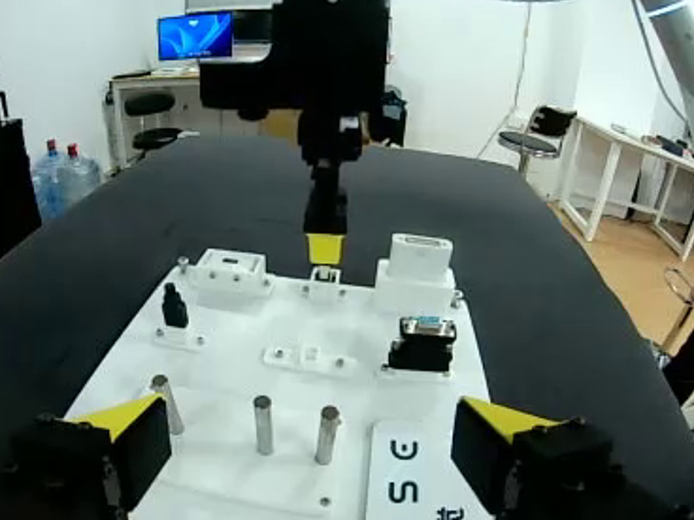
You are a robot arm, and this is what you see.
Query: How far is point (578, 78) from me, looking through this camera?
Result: 2.24 meters.
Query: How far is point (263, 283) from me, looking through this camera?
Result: 0.31 meters.
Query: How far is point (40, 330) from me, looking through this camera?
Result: 0.24 meters.
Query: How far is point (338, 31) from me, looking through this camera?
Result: 0.19 meters.
